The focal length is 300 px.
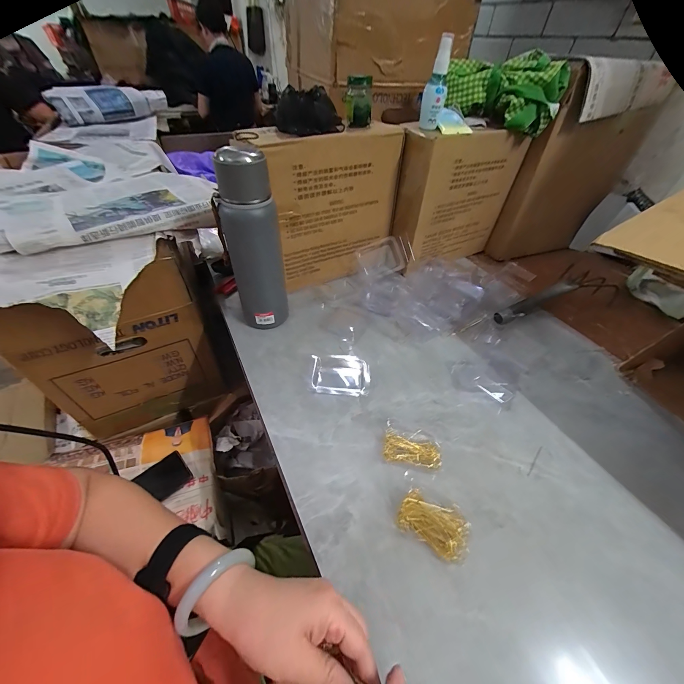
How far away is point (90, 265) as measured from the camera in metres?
0.43

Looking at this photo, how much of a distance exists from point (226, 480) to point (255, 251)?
1.559 ft

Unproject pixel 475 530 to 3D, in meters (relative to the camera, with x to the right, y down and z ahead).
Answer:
(0.149, 0.210, 0.328)

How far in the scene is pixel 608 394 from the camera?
479 mm

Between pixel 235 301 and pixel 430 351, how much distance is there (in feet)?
1.31

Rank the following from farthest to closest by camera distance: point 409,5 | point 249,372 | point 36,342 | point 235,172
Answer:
point 409,5 > point 36,342 > point 249,372 > point 235,172

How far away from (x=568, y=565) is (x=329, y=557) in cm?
25.0

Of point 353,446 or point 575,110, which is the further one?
point 575,110

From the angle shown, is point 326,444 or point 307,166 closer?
point 326,444

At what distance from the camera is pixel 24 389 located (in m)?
1.39

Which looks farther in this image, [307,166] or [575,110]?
[575,110]

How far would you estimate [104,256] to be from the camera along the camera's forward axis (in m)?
0.45

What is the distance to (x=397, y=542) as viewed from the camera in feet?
1.04

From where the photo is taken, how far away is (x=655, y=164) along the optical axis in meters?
0.72

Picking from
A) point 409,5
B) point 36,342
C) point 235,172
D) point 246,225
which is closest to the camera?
point 235,172

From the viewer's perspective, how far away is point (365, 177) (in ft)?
1.81

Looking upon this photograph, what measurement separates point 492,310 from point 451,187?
0.26 m

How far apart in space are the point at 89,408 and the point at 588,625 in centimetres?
88.7

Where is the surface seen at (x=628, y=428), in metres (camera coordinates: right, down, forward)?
(0.422, 0.128, 0.436)

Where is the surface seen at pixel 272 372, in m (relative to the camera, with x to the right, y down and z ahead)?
(-0.111, 0.048, 0.473)

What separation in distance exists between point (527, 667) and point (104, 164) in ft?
3.77

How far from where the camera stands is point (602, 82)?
54.7 cm

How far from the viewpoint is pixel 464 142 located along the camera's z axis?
0.53m
